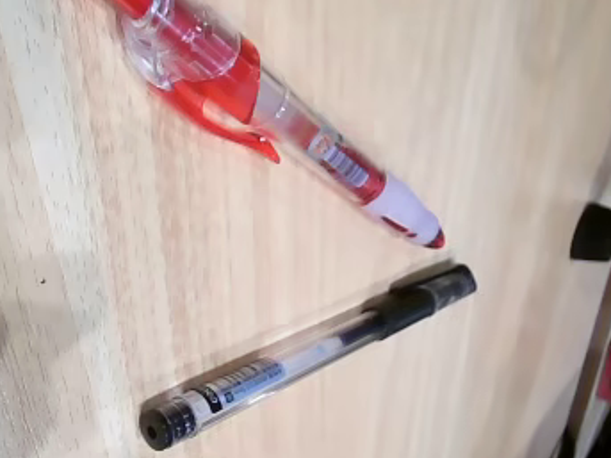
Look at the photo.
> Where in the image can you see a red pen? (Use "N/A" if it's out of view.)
<250, 89>
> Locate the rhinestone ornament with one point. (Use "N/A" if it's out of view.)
N/A
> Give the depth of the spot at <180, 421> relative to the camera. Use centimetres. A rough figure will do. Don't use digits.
fifteen centimetres
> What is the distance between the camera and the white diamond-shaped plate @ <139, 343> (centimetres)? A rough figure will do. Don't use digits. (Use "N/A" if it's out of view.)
N/A
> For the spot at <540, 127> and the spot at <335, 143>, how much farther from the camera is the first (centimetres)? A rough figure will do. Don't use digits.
fourteen centimetres
